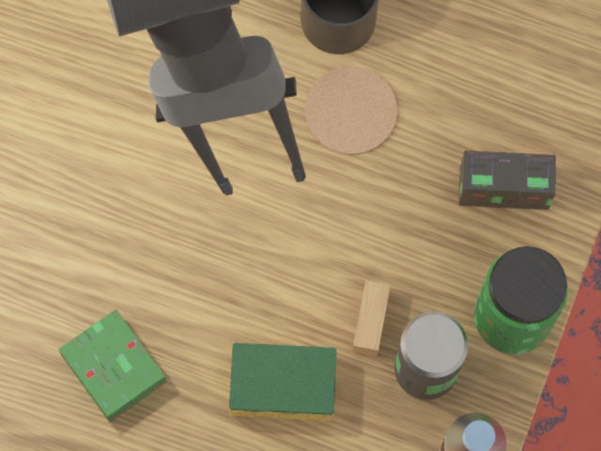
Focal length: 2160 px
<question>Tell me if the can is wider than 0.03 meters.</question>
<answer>yes</answer>
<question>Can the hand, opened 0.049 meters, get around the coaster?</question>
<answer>no</answer>
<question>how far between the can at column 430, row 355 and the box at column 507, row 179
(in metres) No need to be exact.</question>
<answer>0.2 meters</answer>
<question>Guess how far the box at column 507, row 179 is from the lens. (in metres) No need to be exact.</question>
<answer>2.2 meters</answer>
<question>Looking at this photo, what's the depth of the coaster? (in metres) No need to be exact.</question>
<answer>2.3 meters</answer>
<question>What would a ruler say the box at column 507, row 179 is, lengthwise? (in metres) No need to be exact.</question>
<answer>0.1 meters</answer>
